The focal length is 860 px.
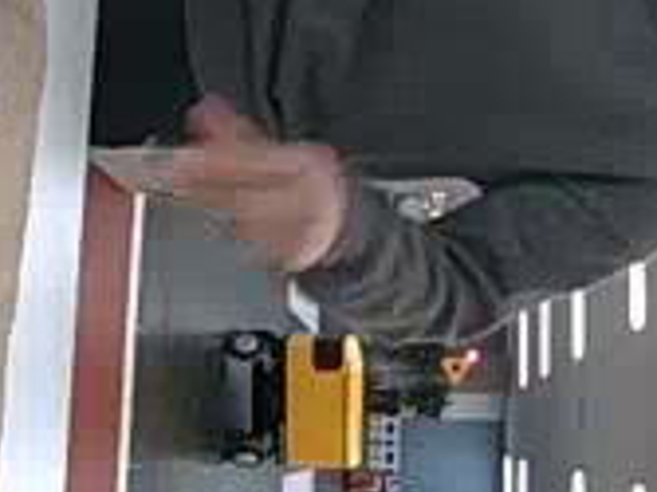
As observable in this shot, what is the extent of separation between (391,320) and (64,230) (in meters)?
0.285

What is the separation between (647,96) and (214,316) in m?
3.938

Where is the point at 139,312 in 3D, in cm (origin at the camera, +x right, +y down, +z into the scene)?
(-74.9, 27.1, 338.1)

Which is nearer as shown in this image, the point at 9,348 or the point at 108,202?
the point at 9,348

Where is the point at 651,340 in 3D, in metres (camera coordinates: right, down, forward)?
(2.327, 0.689, 6.121)

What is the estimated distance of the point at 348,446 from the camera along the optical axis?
4.634 metres

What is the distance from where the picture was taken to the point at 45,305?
23.75 inches

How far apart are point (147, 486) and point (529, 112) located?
2.976 meters

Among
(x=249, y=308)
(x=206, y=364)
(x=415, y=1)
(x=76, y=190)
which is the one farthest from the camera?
(x=249, y=308)

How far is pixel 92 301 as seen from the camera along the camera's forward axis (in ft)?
9.203

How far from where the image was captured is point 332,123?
33.34 inches

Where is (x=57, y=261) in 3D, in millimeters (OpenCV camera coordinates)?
(-196, 12, 618)

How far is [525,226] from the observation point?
79.6 centimetres

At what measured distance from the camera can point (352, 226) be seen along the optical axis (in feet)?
2.089

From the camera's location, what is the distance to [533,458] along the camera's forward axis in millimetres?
7969

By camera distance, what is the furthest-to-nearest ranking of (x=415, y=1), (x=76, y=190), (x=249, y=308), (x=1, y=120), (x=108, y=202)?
1. (x=249, y=308)
2. (x=108, y=202)
3. (x=415, y=1)
4. (x=76, y=190)
5. (x=1, y=120)

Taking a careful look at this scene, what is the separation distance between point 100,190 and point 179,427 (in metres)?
1.438

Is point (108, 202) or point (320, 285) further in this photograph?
point (108, 202)

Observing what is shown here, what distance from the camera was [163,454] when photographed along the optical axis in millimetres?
3665

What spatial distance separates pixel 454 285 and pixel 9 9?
1.450 ft

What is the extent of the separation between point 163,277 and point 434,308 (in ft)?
10.036

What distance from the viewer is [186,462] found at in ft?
13.132

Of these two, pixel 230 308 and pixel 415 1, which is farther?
pixel 230 308
